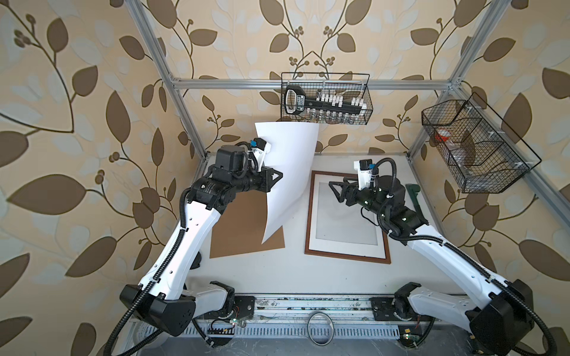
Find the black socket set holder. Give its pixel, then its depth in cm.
(296, 101), 86.2 cm
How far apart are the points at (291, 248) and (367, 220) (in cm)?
36.1
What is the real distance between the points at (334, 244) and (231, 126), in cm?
76.1
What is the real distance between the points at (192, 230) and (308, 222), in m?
0.599
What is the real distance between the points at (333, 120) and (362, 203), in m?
0.416
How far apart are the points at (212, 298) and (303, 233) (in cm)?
44.7
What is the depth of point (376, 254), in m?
0.869
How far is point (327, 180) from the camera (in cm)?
111.1
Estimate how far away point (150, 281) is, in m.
0.390
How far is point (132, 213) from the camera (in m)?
0.744
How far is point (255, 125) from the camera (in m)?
0.655
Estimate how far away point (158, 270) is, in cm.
39.0
